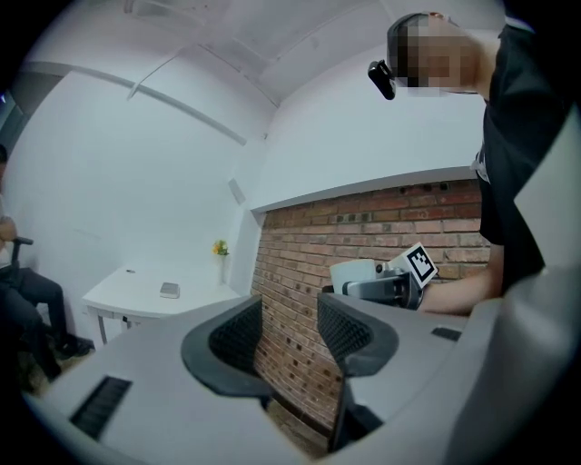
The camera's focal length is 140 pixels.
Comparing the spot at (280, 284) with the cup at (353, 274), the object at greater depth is the spot at (280, 284).
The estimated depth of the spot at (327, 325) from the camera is 98 mm.
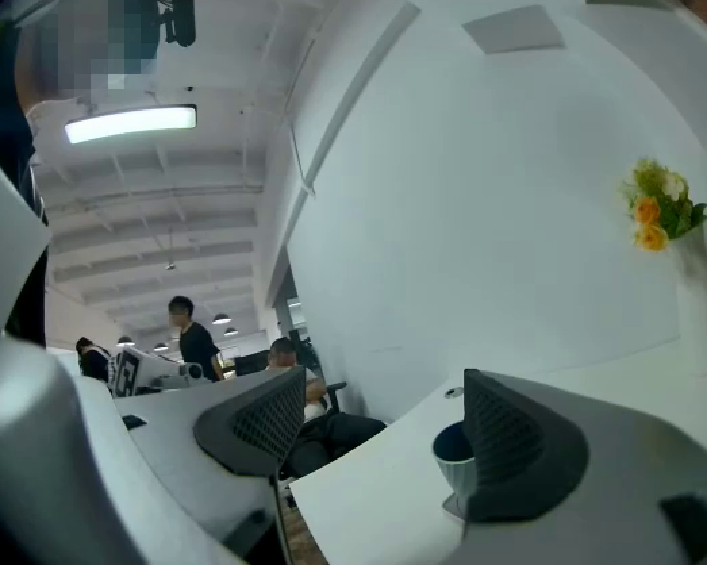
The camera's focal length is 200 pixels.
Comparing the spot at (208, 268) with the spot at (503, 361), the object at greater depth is the spot at (208, 268).
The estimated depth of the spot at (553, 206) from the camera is 308 mm.
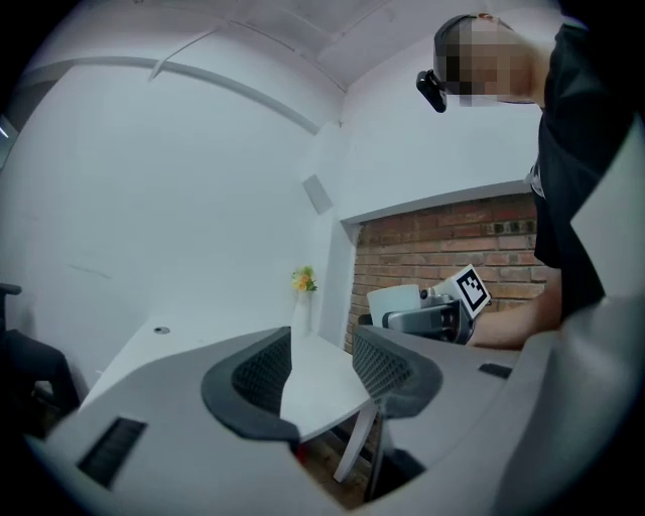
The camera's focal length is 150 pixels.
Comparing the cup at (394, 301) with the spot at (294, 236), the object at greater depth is the spot at (294, 236).
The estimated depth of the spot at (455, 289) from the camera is 166 mm.
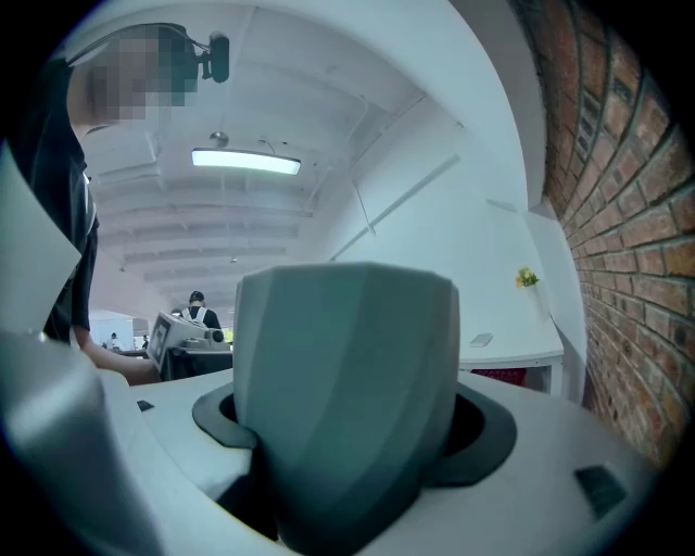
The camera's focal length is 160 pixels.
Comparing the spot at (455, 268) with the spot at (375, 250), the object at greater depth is the spot at (375, 250).
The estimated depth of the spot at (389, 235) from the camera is 1808 mm.
